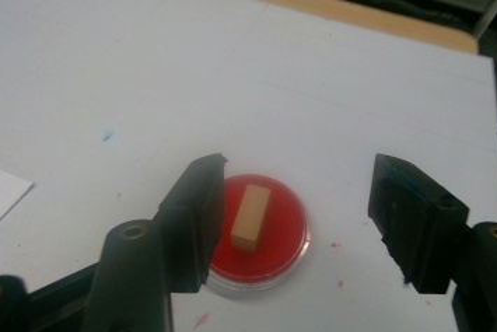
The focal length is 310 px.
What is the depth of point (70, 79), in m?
0.286
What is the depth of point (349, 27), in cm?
38.1
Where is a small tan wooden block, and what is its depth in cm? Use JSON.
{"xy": [247, 230], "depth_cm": 17.2}
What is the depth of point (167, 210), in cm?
7.2
